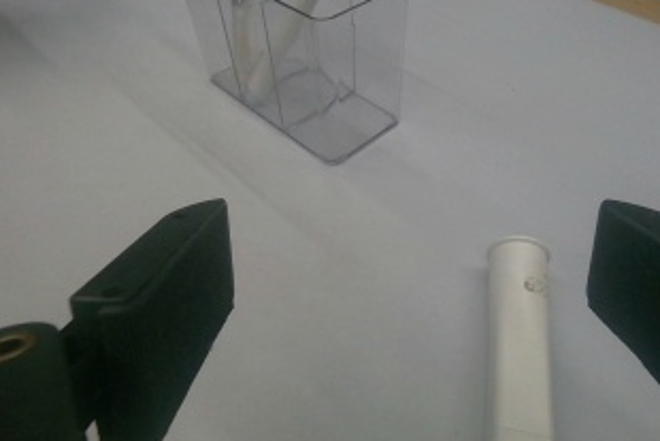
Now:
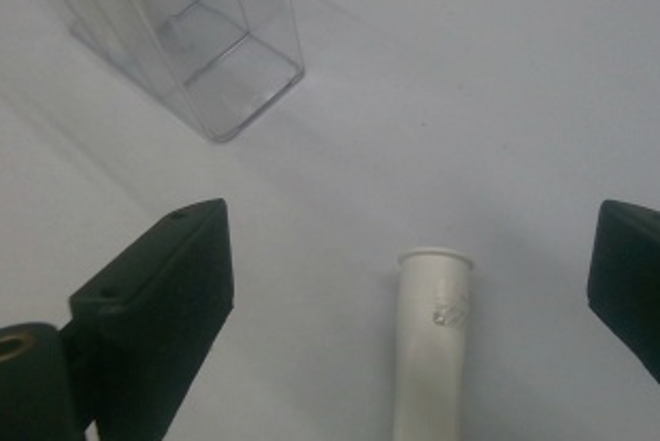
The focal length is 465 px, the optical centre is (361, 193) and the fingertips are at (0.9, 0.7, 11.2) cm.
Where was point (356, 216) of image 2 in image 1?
[445, 224]
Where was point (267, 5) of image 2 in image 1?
[372, 72]
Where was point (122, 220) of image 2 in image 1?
[254, 216]
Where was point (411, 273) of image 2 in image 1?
[502, 256]
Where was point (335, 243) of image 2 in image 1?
[429, 243]
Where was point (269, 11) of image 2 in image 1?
[372, 77]
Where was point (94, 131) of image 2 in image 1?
[230, 150]
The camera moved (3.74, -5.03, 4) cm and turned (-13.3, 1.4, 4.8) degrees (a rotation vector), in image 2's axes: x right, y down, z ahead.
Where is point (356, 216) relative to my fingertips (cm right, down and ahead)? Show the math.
Match in image 1: (445, 224)
Lens distortion: small
Corrected for the turn = (445, 224) rotated by (13.3, -1.4, -4.8) degrees = (432, 109)
Shift in y = 109 - 216 = -107 px
Pixels from centre = 109 - 193 = -84 px
Depth = (focal length * move down - pixels from centre * move ahead) / shift = (465 * (-5.03) - (-84) * 4) / (-107) = (-2338.95 - (-336)) / (-107) = -2002.95 / (-107) = 18.7 cm
Right of the camera = (x - centre x) * depth / focal length = (356 - 361) * 18.7 / 465 = -0.2 cm
Down from the camera = (y - centre y) * depth / focal length = (216 - 193) * 18.7 / 465 = 0.9 cm
Offset = (right, down, depth) - fingertips = (-0.2, 0.9, 18.7) - (0.9, 0.7, 11.2) = (-1.1, 0.2, 7.5) cm
Between the fingers? no
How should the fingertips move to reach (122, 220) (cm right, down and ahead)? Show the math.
Match in image 1: (254, 216)
Lens distortion: small
Corrected for the turn = (254, 216) rotated by (13.3, -1.4, -4.8) degrees = (238, 117)
Shift in x = 238 - 122 = 116 px
Pixels from centre = 238 - 361 = -123 px
Depth = (focal length * move right - pixels from centre * move ahead) / shift = (465 * 3.74 - (-123) * 4) / 116 = (1739.1 - (-492)) / 116 = 2231.1 / 116 = 19.2 cm
Right of the camera = (x - centre x) * depth / focal length = (122 - 361) * 19.2 / 465 = -9.9 cm
Down from the camera = (y - centre y) * depth / focal length = (220 - 193) * 19.2 / 465 = 1.1 cm
Offset = (right, down, depth) - fingertips = (-9.9, 1.1, 19.2) - (0.9, 0.7, 11.2) = (-10.8, 0.4, 8.0) cm
Between the fingers? no
